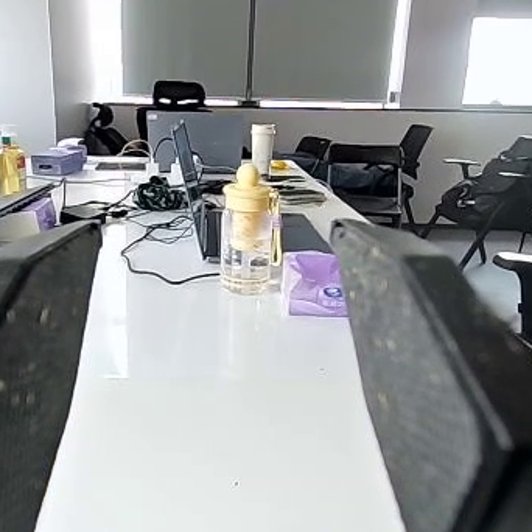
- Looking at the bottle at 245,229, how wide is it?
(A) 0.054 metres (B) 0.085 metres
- B
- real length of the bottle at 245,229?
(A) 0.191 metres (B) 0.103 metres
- A
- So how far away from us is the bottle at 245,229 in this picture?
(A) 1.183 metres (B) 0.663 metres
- B
